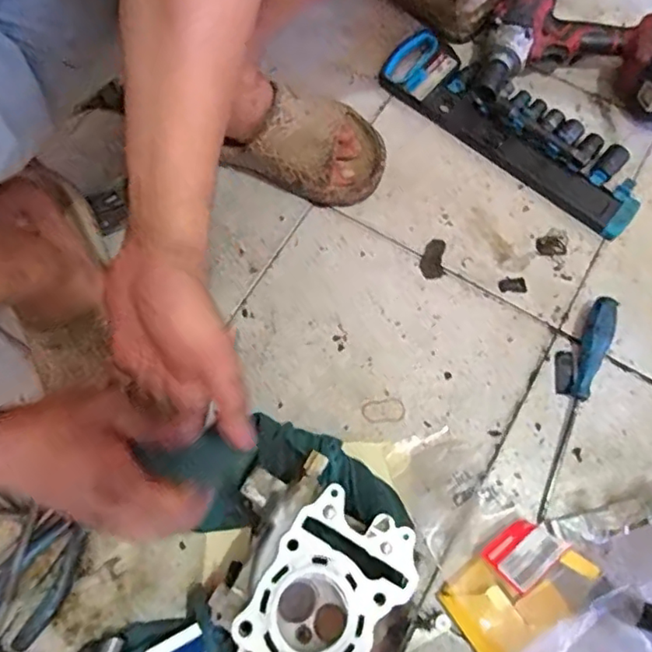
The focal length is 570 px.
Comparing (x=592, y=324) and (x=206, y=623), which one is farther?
(x=592, y=324)

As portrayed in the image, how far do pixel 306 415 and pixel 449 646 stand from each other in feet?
0.78

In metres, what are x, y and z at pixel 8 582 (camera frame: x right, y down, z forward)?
(-0.268, 0.216, 0.515)

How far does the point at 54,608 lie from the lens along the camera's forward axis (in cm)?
51.7

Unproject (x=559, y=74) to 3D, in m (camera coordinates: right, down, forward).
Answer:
(0.293, -0.316, 0.676)

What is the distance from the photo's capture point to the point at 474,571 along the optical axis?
0.50 metres

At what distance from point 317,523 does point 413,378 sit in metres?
0.19

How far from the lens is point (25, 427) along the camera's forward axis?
364mm

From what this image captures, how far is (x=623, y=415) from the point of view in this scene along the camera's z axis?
1.800ft

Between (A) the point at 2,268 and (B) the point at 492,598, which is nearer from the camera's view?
(A) the point at 2,268

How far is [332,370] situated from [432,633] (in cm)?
25.0

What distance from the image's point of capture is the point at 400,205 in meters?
0.63

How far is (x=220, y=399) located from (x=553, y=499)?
1.166 ft

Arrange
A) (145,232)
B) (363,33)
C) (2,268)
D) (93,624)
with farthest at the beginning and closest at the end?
(363,33) > (93,624) > (2,268) > (145,232)

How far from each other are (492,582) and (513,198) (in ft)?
1.28

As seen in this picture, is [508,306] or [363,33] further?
[363,33]

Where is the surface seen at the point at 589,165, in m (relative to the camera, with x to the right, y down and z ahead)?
(0.296, -0.181, 0.607)

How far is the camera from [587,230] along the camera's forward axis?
0.60 metres

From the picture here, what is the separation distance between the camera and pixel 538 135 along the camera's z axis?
23.95 inches

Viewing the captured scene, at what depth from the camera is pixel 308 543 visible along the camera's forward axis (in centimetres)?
42.8

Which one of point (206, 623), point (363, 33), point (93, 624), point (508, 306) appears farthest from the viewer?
point (363, 33)

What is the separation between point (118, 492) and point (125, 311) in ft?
0.36

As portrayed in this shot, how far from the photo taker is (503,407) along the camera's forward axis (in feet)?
1.82
